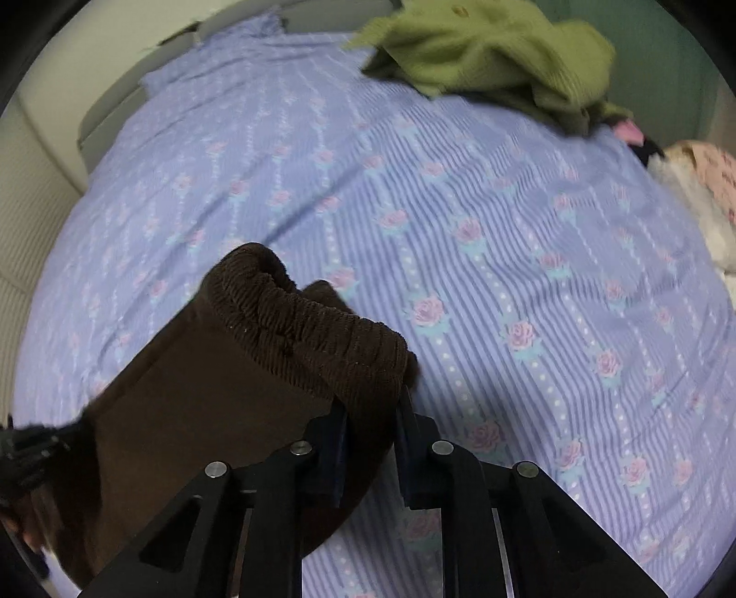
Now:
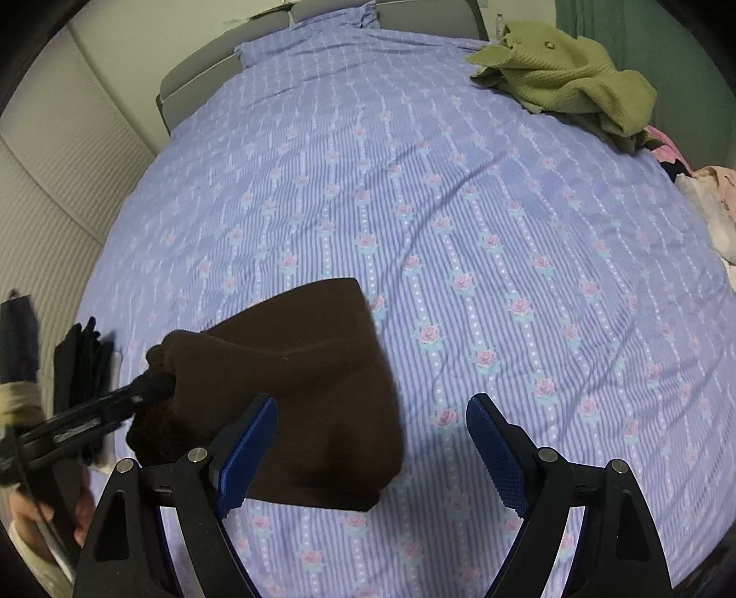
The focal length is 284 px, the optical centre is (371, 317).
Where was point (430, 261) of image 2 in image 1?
hidden
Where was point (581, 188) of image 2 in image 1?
[490, 209]
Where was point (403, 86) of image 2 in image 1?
[271, 99]
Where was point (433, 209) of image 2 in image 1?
hidden
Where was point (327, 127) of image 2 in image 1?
[164, 178]
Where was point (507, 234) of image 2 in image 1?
hidden
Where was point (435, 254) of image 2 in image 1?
hidden
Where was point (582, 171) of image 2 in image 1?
[497, 175]
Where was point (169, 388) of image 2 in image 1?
moved
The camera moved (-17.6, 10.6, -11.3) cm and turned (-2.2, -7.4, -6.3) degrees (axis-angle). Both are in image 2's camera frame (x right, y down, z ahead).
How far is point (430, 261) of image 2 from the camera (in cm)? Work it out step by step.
In image 1: hidden, so can't triangulate
Depth ≈ 31.0 cm
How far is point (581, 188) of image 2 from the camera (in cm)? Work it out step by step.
In image 1: (490, 209)
Lens distortion: too large to triangulate
Depth ≈ 29.8 cm
